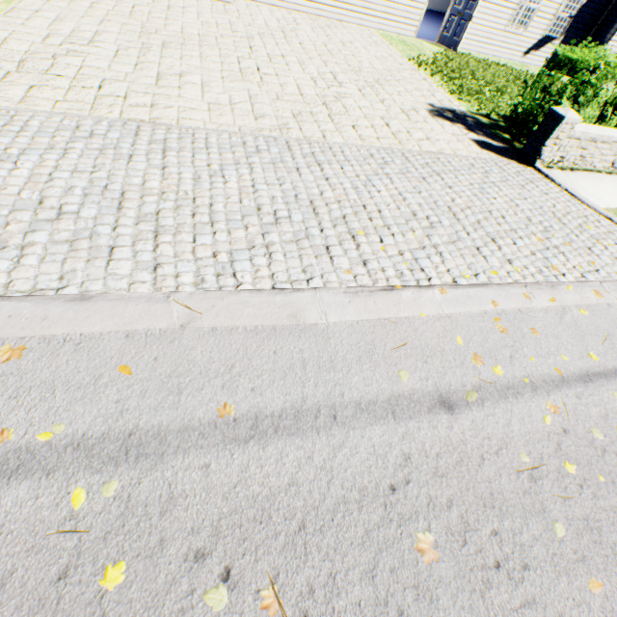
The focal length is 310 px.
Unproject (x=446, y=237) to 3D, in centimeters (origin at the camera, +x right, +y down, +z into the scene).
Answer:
(183, -94, 408)

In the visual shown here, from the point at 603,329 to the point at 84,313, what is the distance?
211 inches

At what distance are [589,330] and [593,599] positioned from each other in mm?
2665

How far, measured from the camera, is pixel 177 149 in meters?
4.12

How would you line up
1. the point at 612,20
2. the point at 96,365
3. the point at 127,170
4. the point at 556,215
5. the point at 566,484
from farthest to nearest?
the point at 612,20, the point at 556,215, the point at 127,170, the point at 566,484, the point at 96,365

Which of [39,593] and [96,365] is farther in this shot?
[96,365]

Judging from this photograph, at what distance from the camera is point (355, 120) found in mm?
6055

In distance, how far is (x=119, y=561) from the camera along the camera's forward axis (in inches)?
64.3

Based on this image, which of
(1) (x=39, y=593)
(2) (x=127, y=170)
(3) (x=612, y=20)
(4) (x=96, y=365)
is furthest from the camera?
(3) (x=612, y=20)

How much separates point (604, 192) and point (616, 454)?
5.98 m

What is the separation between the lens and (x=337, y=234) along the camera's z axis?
3.62 metres

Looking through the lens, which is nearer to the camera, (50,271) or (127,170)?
(50,271)

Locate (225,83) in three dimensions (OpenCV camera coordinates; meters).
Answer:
(-1.59, -4.30, 5.89)

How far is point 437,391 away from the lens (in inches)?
105

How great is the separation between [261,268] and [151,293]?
3.34 ft

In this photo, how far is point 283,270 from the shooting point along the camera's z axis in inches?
123

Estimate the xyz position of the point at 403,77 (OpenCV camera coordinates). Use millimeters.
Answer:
(2684, -6525, 8719)

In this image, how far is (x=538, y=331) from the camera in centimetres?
338

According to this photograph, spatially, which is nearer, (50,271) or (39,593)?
(39,593)

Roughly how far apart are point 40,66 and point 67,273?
184 inches

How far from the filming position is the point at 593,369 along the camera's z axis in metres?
3.19

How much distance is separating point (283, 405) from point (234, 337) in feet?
2.29

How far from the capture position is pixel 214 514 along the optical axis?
1836mm
